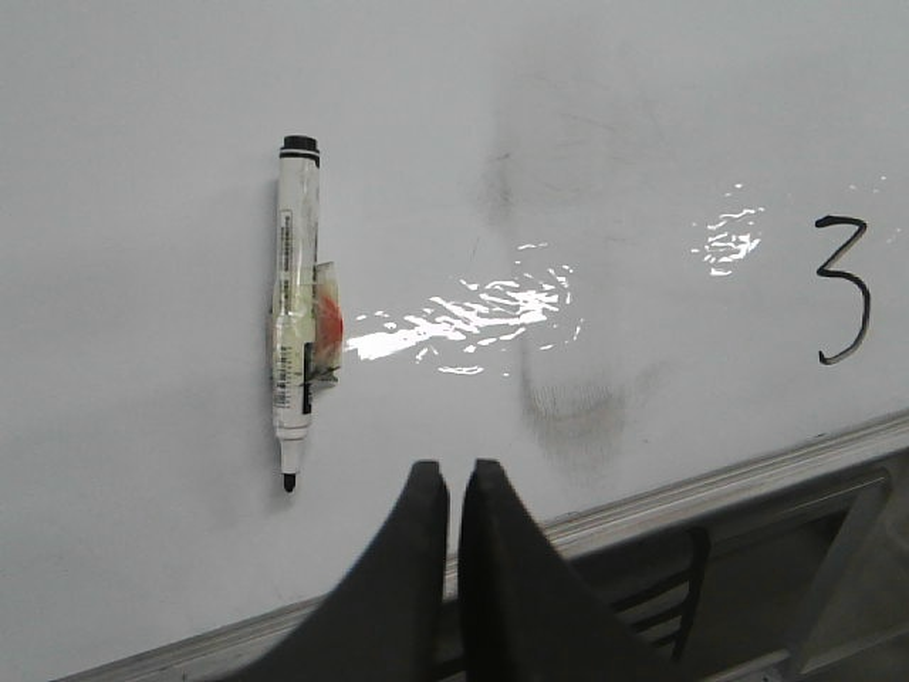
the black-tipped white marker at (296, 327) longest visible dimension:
13.6 cm.
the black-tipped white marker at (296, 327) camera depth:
26.9 cm.
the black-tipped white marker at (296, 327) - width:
1.6 cm.
